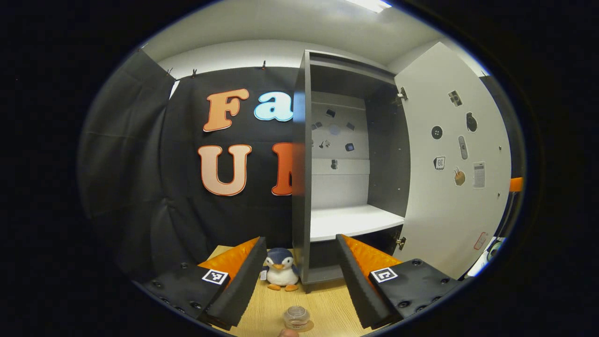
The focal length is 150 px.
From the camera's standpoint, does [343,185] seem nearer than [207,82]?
Yes

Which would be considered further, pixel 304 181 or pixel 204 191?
pixel 204 191

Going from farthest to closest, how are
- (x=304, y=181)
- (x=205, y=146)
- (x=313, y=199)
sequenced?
1. (x=205, y=146)
2. (x=313, y=199)
3. (x=304, y=181)

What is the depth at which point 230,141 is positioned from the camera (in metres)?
0.726

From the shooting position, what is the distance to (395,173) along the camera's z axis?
18.38 inches

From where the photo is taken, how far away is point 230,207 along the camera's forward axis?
72.8 cm

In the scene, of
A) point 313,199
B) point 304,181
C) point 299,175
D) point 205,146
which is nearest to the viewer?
point 304,181

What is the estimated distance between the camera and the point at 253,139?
74.3cm

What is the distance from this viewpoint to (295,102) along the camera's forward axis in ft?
1.968

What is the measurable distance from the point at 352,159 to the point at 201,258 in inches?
45.81

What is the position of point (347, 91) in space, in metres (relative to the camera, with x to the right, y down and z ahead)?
(0.229, -0.411, 0.580)

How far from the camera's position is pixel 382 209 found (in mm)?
522

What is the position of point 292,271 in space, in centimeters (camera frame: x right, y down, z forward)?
(-2.0, 42.3, 42.6)

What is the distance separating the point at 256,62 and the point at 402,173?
1.187 metres

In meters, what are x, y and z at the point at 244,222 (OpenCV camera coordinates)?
(-0.295, 0.326, 0.732)

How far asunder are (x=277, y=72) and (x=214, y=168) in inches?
31.96

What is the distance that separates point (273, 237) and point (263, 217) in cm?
14.6

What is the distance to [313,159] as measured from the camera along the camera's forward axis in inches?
24.07

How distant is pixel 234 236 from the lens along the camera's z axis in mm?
736

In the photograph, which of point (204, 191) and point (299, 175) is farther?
point (204, 191)

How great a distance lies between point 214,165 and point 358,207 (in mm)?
752

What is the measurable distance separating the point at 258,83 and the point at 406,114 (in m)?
0.856

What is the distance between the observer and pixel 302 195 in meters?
0.368
